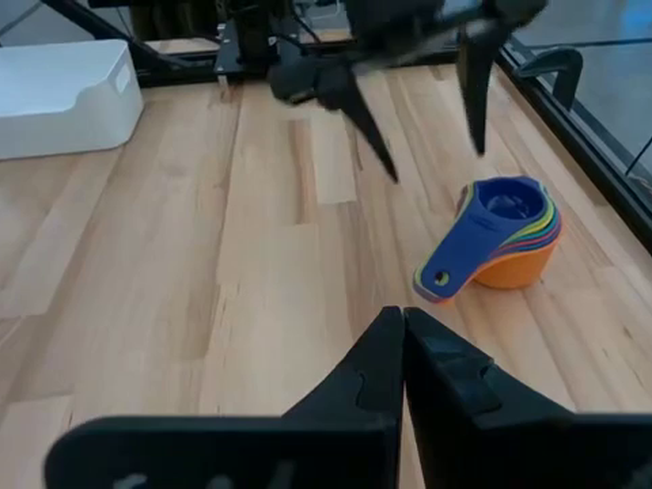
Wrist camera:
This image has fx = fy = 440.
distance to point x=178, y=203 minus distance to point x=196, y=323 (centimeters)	11
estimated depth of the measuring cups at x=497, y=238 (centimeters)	30
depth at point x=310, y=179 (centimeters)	49
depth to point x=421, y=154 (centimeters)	50
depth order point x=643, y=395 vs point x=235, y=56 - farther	point x=235, y=56
